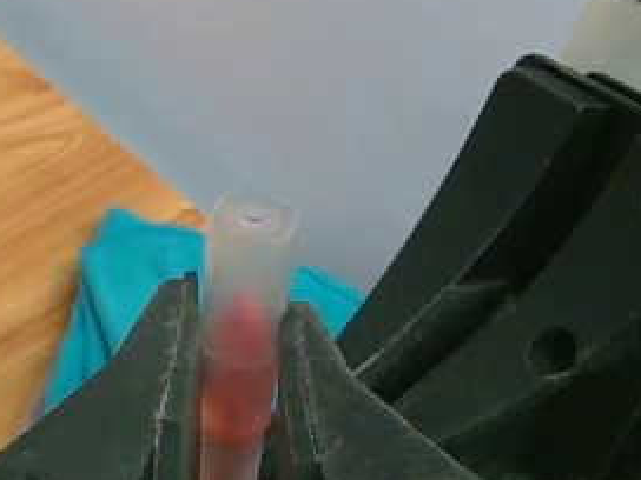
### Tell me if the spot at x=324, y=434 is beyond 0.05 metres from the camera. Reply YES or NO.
YES

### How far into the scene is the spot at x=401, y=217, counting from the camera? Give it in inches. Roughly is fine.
30 inches

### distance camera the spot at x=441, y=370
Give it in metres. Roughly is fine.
0.17 metres

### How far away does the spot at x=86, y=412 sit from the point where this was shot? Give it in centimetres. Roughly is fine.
9 centimetres

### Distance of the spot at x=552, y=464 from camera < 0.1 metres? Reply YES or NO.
NO

